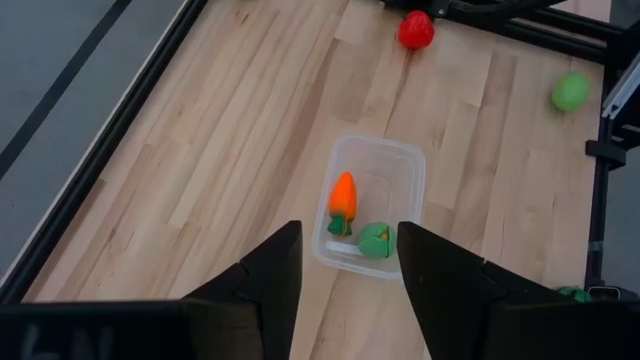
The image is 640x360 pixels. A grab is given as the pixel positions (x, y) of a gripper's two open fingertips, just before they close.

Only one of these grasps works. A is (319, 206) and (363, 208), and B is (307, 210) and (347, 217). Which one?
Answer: A

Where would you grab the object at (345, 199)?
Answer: [[321, 203], [361, 209]]

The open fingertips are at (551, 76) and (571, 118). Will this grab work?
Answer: Yes

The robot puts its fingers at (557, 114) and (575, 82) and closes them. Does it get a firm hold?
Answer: Yes

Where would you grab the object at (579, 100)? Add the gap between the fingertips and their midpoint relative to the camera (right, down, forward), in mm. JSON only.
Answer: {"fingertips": [[547, 81], [580, 112]], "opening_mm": 73, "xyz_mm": [407, -145, 540]}

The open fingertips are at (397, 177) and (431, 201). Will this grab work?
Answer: Yes

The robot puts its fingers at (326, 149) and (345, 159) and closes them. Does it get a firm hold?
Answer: Yes

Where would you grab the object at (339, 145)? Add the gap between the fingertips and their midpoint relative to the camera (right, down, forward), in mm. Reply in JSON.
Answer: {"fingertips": [[387, 162], [398, 140]], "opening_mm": 39, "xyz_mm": [100, -46, 462]}

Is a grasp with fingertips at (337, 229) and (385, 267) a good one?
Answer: No

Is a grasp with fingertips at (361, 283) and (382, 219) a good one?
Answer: Yes

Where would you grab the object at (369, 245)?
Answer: [[354, 282], [365, 216]]

